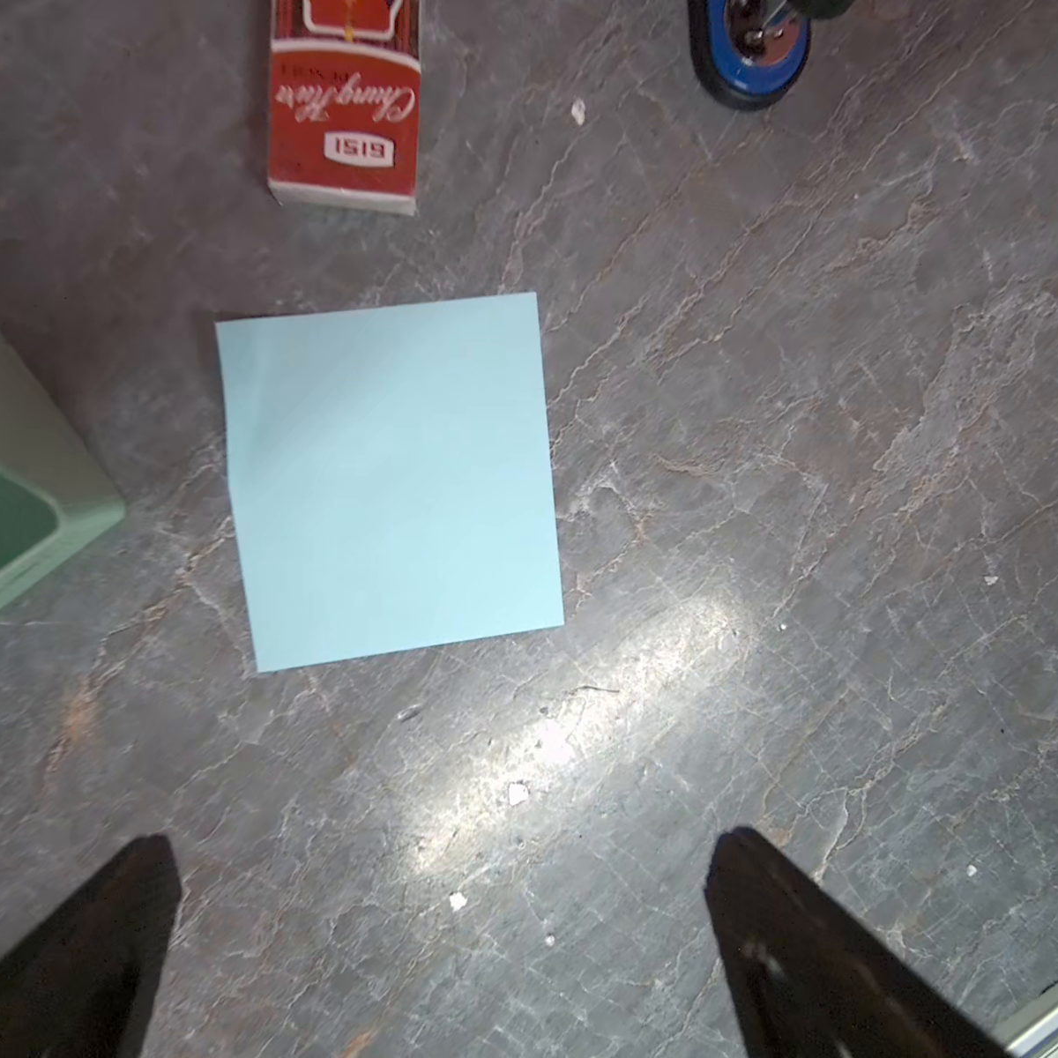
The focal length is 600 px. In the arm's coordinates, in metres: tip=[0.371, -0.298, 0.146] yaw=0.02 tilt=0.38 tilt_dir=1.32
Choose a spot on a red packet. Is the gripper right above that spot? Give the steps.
Red packet: pixel (346, 46)
Where the gripper would land: (406, 627)
Gap right in the picture ≈ -0.017 m
Gap up in the picture ≈ 0.182 m
Picture right, in the arm's axes = (cos(yaw), sin(yaw)) = (cos(0.02), sin(0.02)) = (1.000, 0.020)
Picture up, in the arm's axes = (-sin(yaw), cos(yaw)) = (-0.020, 1.000)
Move = gap right × picture right + gap up × picture up = -0.017 × (1.000, 0.020) + 0.182 × (-0.020, 1.000) = (-0.021, 0.182) m
Target = tip + move = (0.371, -0.298) + (-0.021, 0.182) = (0.350, -0.116) m
Distance to move = √((-0.021)² + 0.182²) = 0.183 m
Lined up (within 0.02 m)? 0.183 ≥ 0.02, so no
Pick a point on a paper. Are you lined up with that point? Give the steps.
Paper: pixel (388, 431)
Where the gripper would land: (406, 627)
Gap right in the picture ≈ -0.006 m
Gap up in the picture ≈ 0.070 m
Picture right, in the arm's axes = (cos(yaw), sin(yaw)) = (cos(0.02), sin(0.02)) = (1.000, 0.020)
Picture up, in the arm's axes = (-sin(yaw), cos(yaw)) = (-0.020, 1.000)
Move = gap right × picture right + gap up × picture up = -0.006 × (1.000, 0.020) + 0.070 × (-0.020, 1.000) = (-0.007, 0.070) m
Target = tip + move = (0.371, -0.298) + (-0.007, 0.070) = (0.364, -0.228) m
Distance to move = √((-0.007)² + 0.070²) = 0.070 m
Lined up (within 0.02 m)? 0.070 ≥ 0.02, so no
